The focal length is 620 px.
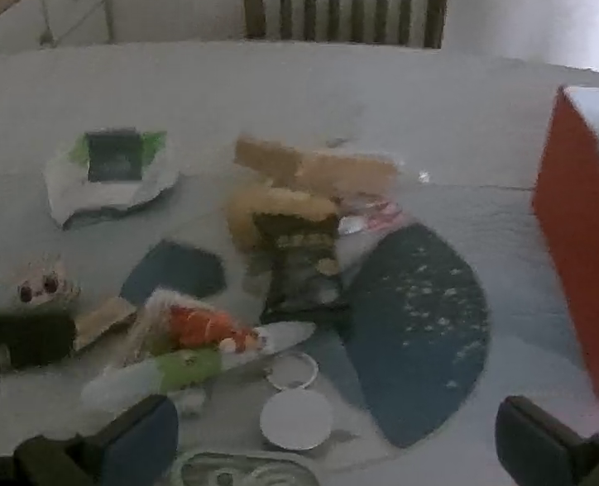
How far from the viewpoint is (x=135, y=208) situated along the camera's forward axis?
47.0 cm

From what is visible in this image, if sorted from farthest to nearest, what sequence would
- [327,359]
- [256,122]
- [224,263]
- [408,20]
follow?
1. [408,20]
2. [256,122]
3. [224,263]
4. [327,359]

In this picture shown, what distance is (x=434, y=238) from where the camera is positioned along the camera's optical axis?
0.41m

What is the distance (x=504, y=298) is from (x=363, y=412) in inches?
4.65

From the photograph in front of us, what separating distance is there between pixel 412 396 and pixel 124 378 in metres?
0.16

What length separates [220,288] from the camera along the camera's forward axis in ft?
1.27

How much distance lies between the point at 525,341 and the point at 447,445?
0.273 feet

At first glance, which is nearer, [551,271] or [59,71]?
[551,271]

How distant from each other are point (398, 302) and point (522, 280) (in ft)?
0.28

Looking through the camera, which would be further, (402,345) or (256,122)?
(256,122)

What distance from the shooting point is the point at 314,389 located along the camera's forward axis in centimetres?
33.6

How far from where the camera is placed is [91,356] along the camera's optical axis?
35.6cm

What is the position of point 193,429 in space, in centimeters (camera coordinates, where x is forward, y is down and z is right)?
(31.6, 9.8, -5.8)

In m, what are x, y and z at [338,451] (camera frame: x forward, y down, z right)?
(0.305, 0.107, 0.019)

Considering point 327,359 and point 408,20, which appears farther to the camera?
point 408,20

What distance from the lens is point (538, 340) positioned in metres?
0.34

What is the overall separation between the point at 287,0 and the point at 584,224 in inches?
40.35

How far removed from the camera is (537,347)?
13.26 inches

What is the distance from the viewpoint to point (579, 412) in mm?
299

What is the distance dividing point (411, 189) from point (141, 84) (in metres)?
0.34

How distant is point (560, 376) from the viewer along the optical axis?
1.045ft

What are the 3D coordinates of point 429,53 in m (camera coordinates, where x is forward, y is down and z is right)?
(0.658, -0.214, 0.142)

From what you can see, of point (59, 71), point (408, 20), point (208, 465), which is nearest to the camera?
point (208, 465)
